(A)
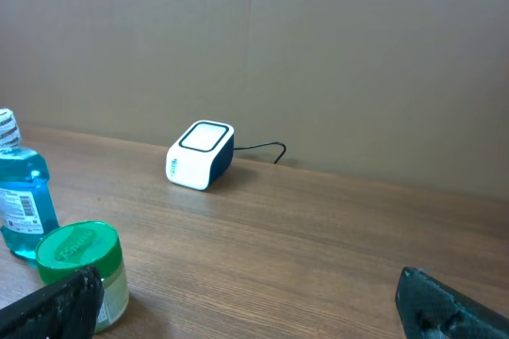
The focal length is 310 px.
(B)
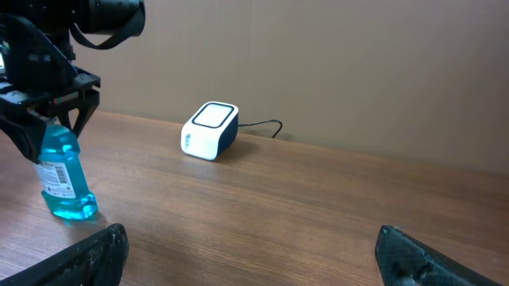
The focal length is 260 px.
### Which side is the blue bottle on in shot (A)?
left

